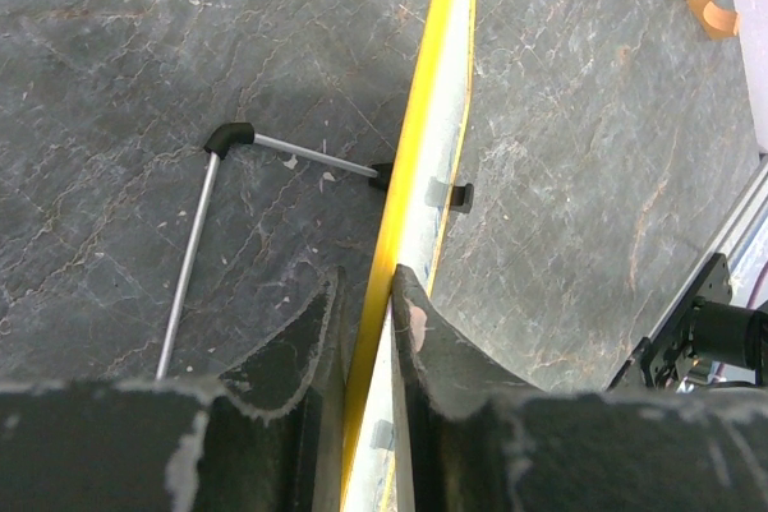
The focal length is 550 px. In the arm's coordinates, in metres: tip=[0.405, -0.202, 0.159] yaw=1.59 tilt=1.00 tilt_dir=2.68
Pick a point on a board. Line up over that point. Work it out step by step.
Board: at (401, 249)
Going straight down, the gripper lands at: (193, 237)
Error right in the picture ≈ 0.003 m
Error up in the picture ≈ 0.008 m, after correcting for the viewing angle (in raw pixels, the point is below the landing spot)
Picture right, in the arm's axes = (cos(yaw), sin(yaw)) = (cos(1.59), sin(1.59)) = (-0.019, 1.000)
Picture up, in the arm's axes = (-sin(yaw), cos(yaw)) = (-1.000, -0.019)
Move = error right × picture right + error up × picture up = 0.003 × (-0.019, 1.000) + 0.008 × (-1.000, -0.019) = (-0.008, 0.003) m
Target = tip + move = (0.405, -0.202) + (-0.008, 0.003) = (0.397, -0.199) m
Length of the move = √((-0.008)² + 0.003²) = 0.009 m
Already lined up (within 0.02 m)? 0.009 < 0.02, so yes
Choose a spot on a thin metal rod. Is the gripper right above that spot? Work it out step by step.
Thin metal rod: at (214, 157)
Going straight down, the gripper lands at: (193, 237)
Error right in the picture ≈ 0.011 m
Error up in the picture ≈ 0.039 m
Picture right, in the arm's axes = (cos(yaw), sin(yaw)) = (cos(1.59), sin(1.59)) = (-0.019, 1.000)
Picture up, in the arm's axes = (-sin(yaw), cos(yaw)) = (-1.000, -0.019)
Move = error right × picture right + error up × picture up = 0.011 × (-0.019, 1.000) + 0.039 × (-1.000, -0.019) = (-0.039, 0.010) m
Target = tip + move = (0.405, -0.202) + (-0.039, 0.010) = (0.366, -0.192) m
Length of the move = √((-0.039)² + 0.010²) = 0.040 m
Lined up (within 0.02 m)? 0.040 ≥ 0.02, so no
